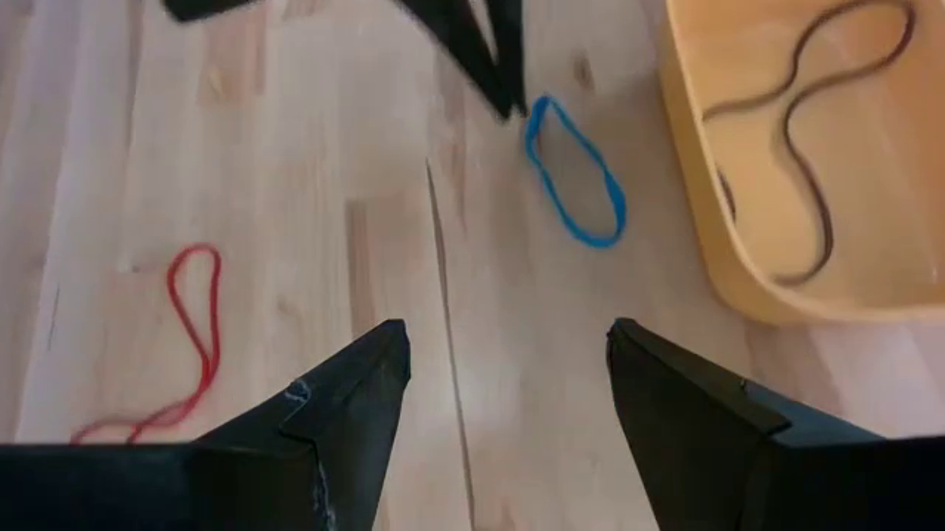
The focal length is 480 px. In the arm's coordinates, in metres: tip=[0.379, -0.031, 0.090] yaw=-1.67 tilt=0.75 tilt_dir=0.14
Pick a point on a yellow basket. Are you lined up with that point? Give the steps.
Yellow basket: at (867, 127)
Spot straight below the gripper: (545, 387)
Gap right in the picture ~ 0.139 m
Gap up in the picture ~ 0.101 m
Picture right, in the arm's axes = (cos(yaw), sin(yaw)) = (cos(-1.67), sin(-1.67)) = (-0.099, -0.995)
Picture up, in the arm's axes = (-sin(yaw), cos(yaw)) = (0.995, -0.099)
Move = gap right * picture right + gap up * picture up = 0.139 * (-0.099, -0.995) + 0.101 * (0.995, -0.099) = (0.087, -0.148) m
Goal = tip + move = (0.379, -0.031) + (0.087, -0.148) = (0.466, -0.179) m
Distance to move = sqrt(0.087**2 + (-0.148)**2) = 0.172 m
Lined up (within 0.02 m)? 0.172 >= 0.02, so no
